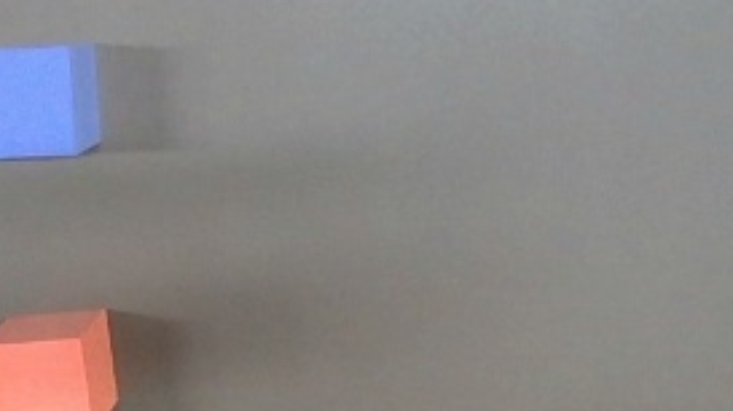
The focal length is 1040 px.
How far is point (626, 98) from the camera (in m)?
0.612
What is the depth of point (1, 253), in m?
0.643
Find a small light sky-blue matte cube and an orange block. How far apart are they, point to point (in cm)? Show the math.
Small light sky-blue matte cube: at (30, 98), depth ≈ 56.1 cm
Orange block: at (49, 380), depth ≈ 59.0 cm
Difference across the image ≈ 15.9 cm
Depth difference = 59.0 − 56.1 = 2.9 cm
Total distance = √(difference across the image² + depth difference²) = √(15.9² + 2.9²) = 16.2 cm
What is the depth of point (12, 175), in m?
0.635
